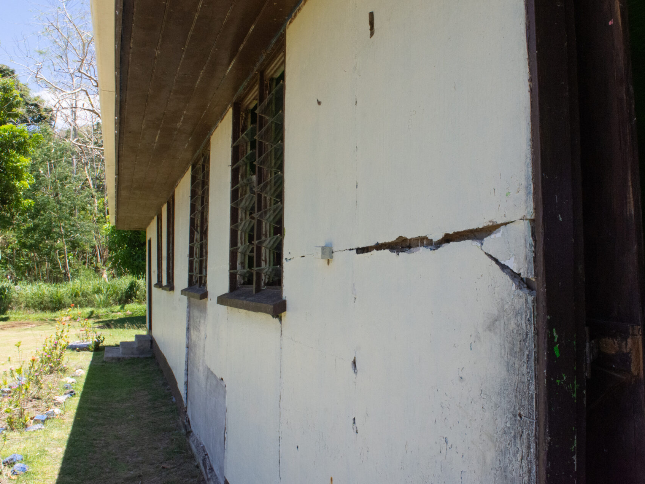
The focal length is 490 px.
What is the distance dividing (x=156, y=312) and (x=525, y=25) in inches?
431

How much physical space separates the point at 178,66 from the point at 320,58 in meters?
1.56

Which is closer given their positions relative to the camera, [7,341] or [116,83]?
[116,83]

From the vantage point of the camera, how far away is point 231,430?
382 cm

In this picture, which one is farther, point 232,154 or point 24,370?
point 24,370

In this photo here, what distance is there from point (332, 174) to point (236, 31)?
4.66ft

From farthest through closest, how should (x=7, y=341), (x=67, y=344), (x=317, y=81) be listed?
(x=7, y=341)
(x=67, y=344)
(x=317, y=81)

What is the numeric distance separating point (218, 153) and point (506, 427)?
13.7 feet

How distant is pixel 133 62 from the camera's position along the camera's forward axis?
3464 mm

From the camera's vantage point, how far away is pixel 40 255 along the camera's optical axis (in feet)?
89.4

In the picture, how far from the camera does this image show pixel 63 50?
25.9 metres

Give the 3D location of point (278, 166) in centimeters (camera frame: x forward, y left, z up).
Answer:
(342, 30, 52)

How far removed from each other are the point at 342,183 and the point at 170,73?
86.3 inches

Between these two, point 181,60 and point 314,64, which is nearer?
point 314,64

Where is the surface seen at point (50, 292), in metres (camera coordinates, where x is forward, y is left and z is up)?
(22.09, 11.75, -2.18)

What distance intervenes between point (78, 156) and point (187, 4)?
3353 cm

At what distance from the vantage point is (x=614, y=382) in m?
1.07

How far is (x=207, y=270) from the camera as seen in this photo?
17.1 feet

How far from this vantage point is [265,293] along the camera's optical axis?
3.29m

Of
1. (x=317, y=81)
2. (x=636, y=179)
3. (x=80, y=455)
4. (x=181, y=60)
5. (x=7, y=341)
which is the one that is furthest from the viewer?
(x=7, y=341)

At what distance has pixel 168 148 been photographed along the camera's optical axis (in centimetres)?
582

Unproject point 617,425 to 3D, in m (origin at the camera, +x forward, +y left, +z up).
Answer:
(1.09, -0.67, -0.42)

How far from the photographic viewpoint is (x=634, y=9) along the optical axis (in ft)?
8.49
